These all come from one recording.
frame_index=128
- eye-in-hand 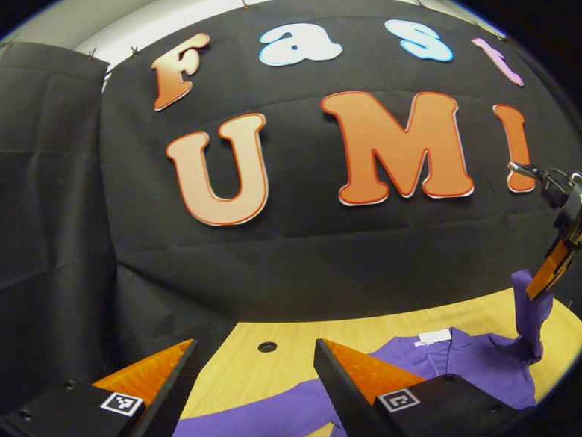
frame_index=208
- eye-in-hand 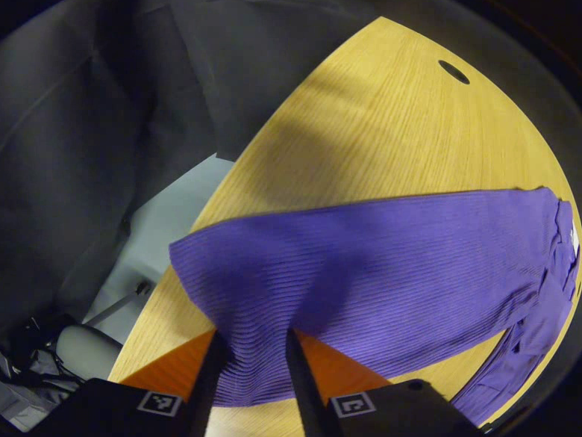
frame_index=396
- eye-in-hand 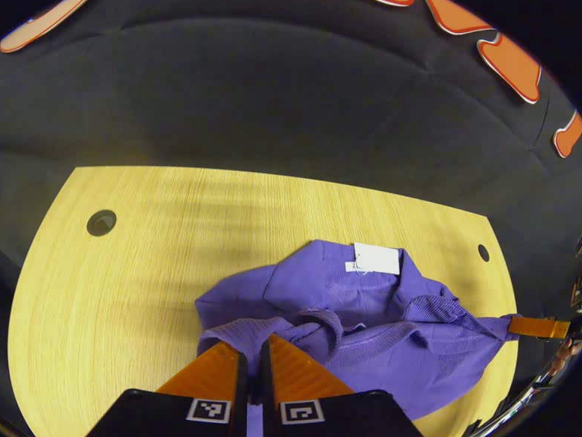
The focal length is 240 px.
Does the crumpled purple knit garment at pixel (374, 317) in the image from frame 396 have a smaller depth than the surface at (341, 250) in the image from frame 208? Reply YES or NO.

NO

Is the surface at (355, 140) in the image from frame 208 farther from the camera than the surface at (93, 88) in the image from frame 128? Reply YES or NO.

NO

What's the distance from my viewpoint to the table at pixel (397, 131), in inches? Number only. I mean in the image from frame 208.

6.5

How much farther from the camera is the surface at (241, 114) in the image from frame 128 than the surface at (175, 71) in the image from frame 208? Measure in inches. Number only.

6.4

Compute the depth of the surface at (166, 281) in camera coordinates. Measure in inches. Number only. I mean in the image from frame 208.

5.0

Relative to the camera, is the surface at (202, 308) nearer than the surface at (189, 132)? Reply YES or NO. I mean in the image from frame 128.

NO

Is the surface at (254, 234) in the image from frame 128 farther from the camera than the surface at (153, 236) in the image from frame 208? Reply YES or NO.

NO

